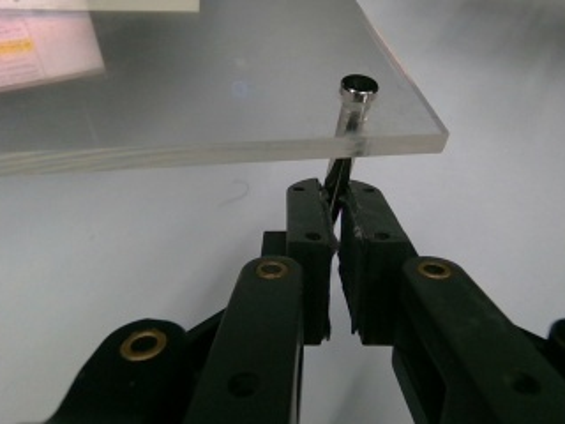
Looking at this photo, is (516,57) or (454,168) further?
(516,57)

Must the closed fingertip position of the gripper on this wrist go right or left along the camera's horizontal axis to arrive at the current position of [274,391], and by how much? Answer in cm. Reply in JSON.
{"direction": "left", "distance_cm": 1.8}

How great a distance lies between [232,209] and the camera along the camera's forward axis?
14.6cm

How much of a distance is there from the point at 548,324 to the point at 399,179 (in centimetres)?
7.6

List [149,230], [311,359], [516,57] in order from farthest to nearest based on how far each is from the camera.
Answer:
[516,57]
[149,230]
[311,359]

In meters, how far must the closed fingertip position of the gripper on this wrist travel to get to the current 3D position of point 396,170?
0.064

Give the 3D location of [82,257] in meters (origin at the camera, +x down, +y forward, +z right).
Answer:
(0.015, 0.132, -0.067)

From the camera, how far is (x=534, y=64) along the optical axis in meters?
0.213

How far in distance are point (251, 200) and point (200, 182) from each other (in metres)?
0.021

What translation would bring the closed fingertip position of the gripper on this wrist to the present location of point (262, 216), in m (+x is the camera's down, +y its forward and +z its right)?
(0.000, 0.034, -0.024)

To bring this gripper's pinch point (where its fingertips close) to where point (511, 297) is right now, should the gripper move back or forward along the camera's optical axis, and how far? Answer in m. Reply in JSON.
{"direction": "forward", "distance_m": 0.023}

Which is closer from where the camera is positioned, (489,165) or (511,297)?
(511,297)

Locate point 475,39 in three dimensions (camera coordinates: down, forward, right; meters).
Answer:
(-0.103, 0.221, 0.115)

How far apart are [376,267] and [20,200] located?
0.130 metres

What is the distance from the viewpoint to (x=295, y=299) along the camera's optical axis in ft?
0.208

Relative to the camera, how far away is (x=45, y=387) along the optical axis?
11.0cm

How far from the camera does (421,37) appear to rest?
8.51 inches

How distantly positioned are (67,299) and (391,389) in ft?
0.342

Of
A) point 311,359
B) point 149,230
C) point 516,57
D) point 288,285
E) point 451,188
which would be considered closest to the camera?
point 288,285

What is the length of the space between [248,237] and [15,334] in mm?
75

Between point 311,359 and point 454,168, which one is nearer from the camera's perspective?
point 311,359

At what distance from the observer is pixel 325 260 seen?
0.078 meters

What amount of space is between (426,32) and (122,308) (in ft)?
0.702

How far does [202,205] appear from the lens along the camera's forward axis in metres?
0.145

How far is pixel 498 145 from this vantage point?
17.5cm

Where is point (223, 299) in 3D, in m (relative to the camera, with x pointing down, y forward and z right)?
(0.029, 0.127, -0.019)

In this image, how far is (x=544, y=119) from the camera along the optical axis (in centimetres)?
18.8
